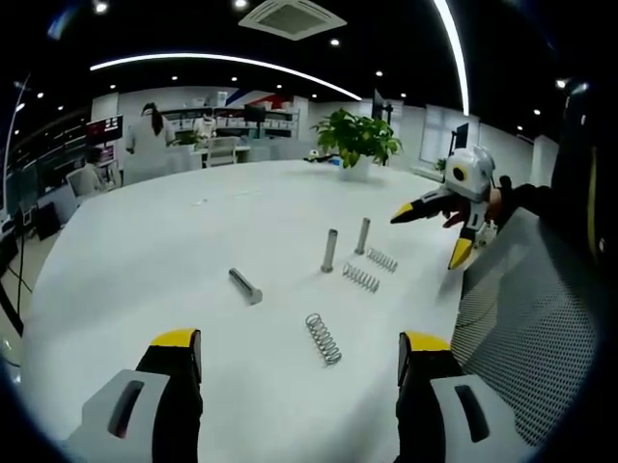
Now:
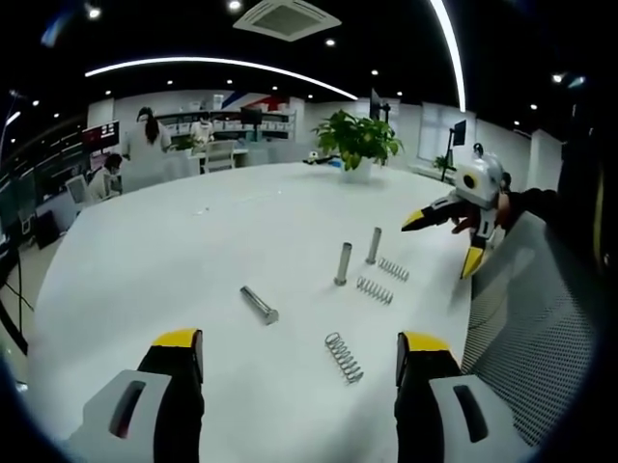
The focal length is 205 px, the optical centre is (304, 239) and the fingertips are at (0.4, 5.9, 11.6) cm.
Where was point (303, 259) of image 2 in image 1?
[292, 248]
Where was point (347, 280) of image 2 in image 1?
[333, 267]
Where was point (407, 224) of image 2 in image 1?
[396, 216]
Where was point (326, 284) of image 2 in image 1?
[313, 271]
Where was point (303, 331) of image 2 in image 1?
[286, 312]
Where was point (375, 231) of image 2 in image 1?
[363, 221]
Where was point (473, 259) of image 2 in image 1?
[462, 251]
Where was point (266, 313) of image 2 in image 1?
[250, 292]
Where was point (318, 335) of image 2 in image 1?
[300, 316]
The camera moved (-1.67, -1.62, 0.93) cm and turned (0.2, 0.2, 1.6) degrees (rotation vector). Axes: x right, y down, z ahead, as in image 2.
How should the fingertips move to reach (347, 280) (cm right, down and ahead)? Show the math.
Match in image 1: (333, 267)
Lens distortion: small
Without the rotation = (333, 267) rotated by (-0.2, -0.2, -1.6) degrees = (333, 267)
Parallax in x = 333 - 347 = -14 px
Pixels from centre = 333 - 304 = 29 px
Depth = (focal length * move right - pixels from centre * move ahead) / parallax = (205 * (-1.67) - 29 * 0.93) / (-14) = (-342.35 - 26.97) / (-14) = -369.32 / (-14) = 26.4 cm
Right of the camera = (x - centre x) * depth / focal length = (347 - 304) * 26.4 / 205 = 5.5 cm
Down from the camera = (y - centre y) * depth / focal length = (280 - 239) * 26.4 / 205 = 5.3 cm
Offset = (right, down, depth) - fingertips = (5.5, 5.3, 26.4) - (0.4, 5.9, 11.6) = (5.1, -0.6, 14.8) cm
Between the fingers? no
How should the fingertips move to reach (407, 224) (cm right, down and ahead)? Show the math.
Match in image 1: (396, 216)
Lens distortion: too large to triangulate
Depth by eye ≈ 29.9 cm
Right of the camera ≈ 16.4 cm
Down from the camera ≈ -2.5 cm
Offset = (right, down, depth) - fingertips = (16.4, -2.5, 29.9) - (0.4, 5.9, 11.6) = (16.0, -8.4, 18.3) cm
Between the fingers? no
